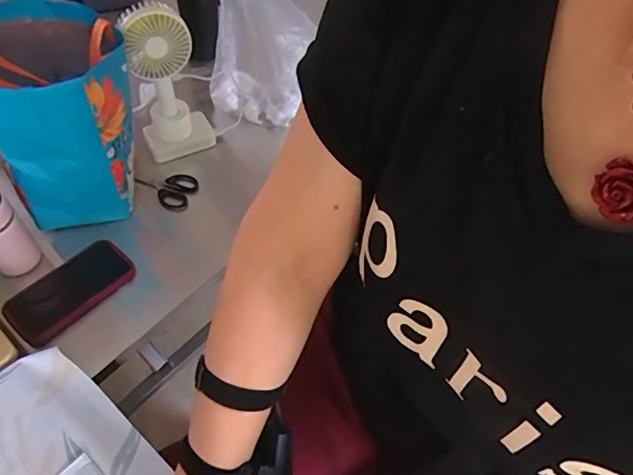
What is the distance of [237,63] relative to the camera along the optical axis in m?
0.879

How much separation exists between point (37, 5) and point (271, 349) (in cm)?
62.4

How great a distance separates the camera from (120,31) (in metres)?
0.632

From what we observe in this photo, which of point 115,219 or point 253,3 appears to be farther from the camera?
point 253,3

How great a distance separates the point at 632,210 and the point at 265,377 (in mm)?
280

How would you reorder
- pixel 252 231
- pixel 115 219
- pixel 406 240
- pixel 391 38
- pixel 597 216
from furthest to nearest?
pixel 115 219, pixel 252 231, pixel 406 240, pixel 391 38, pixel 597 216

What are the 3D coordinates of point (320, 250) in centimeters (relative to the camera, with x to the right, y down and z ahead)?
(0.2, 1.0, 34.9)

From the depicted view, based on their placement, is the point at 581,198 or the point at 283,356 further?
the point at 283,356

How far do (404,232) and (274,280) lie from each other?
120 millimetres

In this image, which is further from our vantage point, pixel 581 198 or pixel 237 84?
pixel 237 84

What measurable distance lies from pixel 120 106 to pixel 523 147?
578 mm

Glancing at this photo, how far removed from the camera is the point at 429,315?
0.972ft

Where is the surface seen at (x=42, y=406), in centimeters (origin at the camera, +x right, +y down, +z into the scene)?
(-31.3, 19.4, 51.3)

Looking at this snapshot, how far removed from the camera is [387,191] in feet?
0.940

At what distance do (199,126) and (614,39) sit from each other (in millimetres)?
751

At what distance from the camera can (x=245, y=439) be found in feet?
1.258

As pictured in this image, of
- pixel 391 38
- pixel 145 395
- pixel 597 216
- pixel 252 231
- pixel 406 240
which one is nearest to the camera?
pixel 597 216

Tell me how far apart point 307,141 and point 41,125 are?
438mm

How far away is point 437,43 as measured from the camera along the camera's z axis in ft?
0.765

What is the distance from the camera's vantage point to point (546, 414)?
244mm

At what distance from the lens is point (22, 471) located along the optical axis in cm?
47.1

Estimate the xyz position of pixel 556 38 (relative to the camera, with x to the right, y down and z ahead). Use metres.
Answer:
(0.090, -0.075, 0.188)

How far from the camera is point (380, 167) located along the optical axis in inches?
11.36
